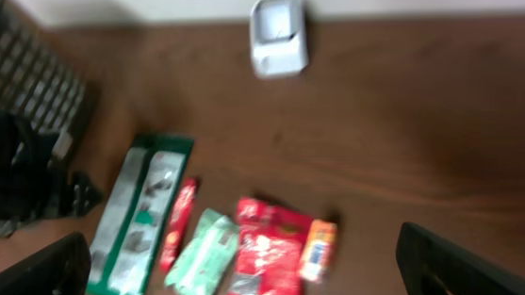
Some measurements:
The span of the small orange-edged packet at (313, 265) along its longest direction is 3.0 inches.
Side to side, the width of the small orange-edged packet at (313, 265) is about 1.2 inches.
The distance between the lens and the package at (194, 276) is 17.7 inches.
